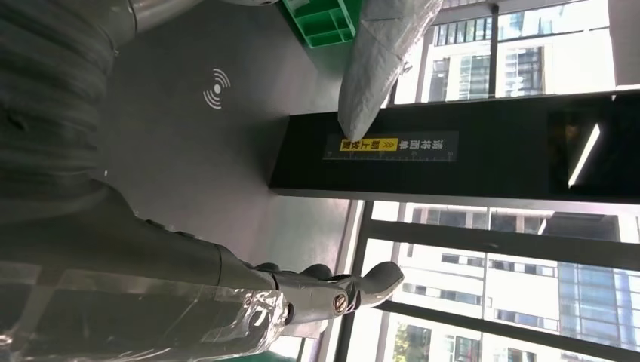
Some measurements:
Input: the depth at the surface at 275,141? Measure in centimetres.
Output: around 56.9 centimetres
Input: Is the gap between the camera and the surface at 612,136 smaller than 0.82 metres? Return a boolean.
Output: true
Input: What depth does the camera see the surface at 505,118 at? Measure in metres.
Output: around 0.425 metres
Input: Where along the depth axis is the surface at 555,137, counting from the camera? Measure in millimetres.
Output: around 389 millimetres
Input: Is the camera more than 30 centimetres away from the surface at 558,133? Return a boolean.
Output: true
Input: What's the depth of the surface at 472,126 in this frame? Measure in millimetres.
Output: around 441 millimetres
